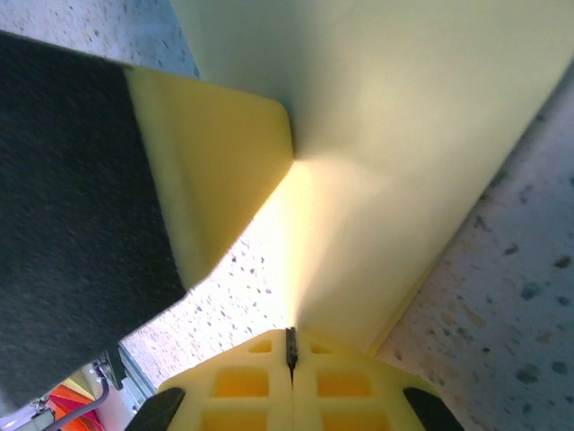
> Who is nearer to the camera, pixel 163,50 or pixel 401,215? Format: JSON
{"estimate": "pixel 401,215"}
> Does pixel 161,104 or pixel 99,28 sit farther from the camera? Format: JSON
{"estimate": "pixel 99,28"}
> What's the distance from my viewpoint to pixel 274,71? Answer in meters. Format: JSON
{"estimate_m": 0.076}
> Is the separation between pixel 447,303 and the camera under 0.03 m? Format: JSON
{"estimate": false}
